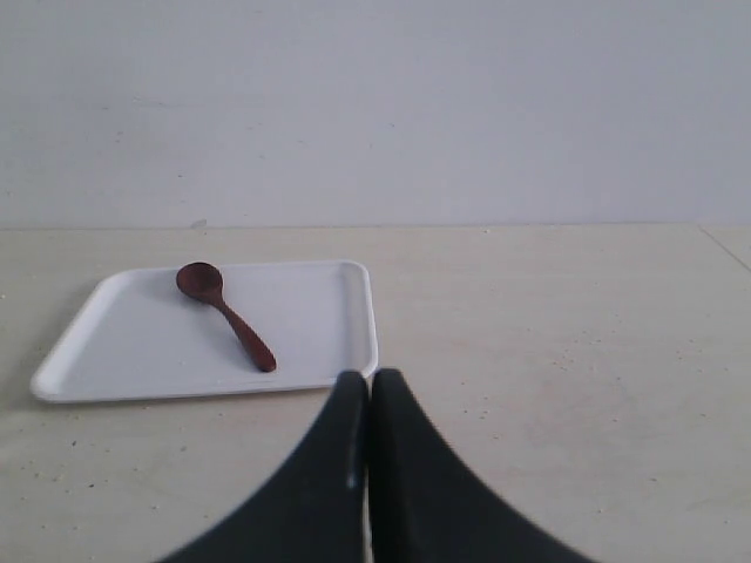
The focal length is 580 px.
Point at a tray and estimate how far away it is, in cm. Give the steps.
Pixel: (142, 340)
Opposite edges: (60, 339), (373, 320)
Span in the image = √((373 − 60)² + (339 − 320)²) = 314 px
Physical span ≈ 26.0 cm
Depth = focal length × physical span / span in the image = 580 × 26.0 / 314 = 48.0 cm
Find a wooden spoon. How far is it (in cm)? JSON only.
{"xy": [200, 280], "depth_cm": 56.6}
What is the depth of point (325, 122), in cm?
63.9
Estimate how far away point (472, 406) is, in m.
0.42
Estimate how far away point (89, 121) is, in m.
0.64
